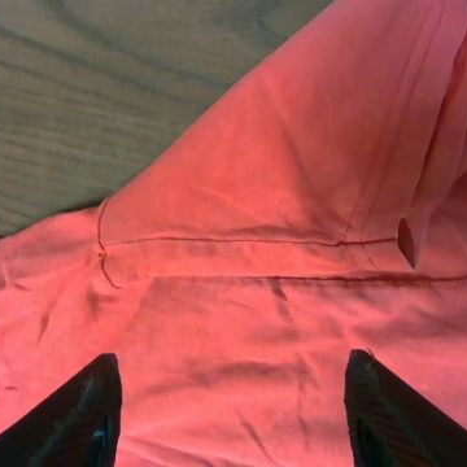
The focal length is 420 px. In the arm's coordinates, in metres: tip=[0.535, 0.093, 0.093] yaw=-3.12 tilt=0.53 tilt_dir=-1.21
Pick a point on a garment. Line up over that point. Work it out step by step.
Garment: pixel (347, 221)
Spot straight below the gripper: (270, 323)
Error right in the picture ≈ 0.032 m
Error up in the picture ≈ 0.044 m
Picture right, in the arm's axes = (cos(yaw), sin(yaw)) = (cos(-3.12), sin(-3.12)) = (-1.000, -0.022)
Picture up, in the arm's axes = (-sin(yaw), cos(yaw)) = (0.022, -1.000)
Move = error right · picture right + error up · picture up = 0.032 · (-1.000, -0.022) + 0.044 · (0.022, -1.000) = (-0.031, -0.045) m
New position = tip + move = (0.535, 0.093) + (-0.031, -0.045) = (0.504, 0.048) m
Length of the move = √((-0.031)² + (-0.045)²) = 0.055 m
Already lined up (within 0.02 m)? 0.055 ≥ 0.02, so no
